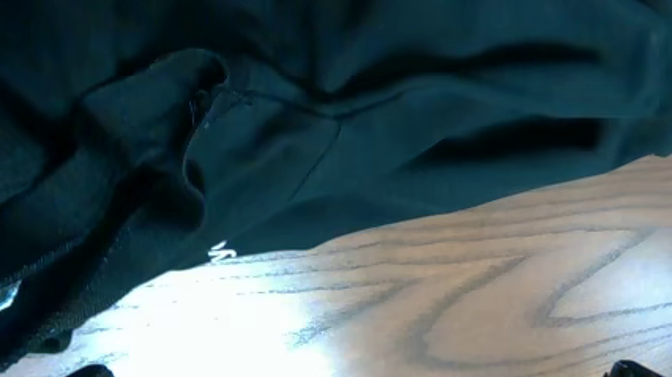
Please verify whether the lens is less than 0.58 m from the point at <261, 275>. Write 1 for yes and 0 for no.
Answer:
1
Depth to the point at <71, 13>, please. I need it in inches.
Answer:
8 in.
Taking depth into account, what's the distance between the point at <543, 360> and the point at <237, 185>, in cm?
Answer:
25 cm.
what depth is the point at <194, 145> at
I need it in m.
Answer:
0.21 m.
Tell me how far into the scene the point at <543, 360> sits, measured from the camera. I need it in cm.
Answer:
33 cm.
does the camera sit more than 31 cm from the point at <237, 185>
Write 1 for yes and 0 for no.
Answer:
0
